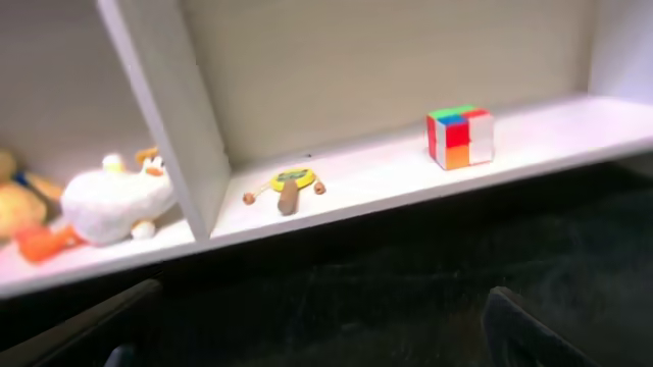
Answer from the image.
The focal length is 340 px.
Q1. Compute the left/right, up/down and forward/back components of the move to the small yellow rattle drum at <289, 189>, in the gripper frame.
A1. left 4.3 centimeters, then down 9.8 centimeters, then forward 23.9 centimeters

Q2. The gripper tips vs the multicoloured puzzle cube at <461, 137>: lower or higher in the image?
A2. lower

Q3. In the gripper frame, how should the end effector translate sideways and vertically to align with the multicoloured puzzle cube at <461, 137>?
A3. right 13.3 centimeters, then down 4.2 centimeters

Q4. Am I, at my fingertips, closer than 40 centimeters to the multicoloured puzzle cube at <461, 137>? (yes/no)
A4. yes

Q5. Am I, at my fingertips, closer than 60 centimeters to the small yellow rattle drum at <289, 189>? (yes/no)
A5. yes

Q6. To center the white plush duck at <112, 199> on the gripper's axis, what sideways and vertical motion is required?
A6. left 20.2 centimeters, then down 8.3 centimeters

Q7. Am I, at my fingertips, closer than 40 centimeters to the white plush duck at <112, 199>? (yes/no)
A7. yes

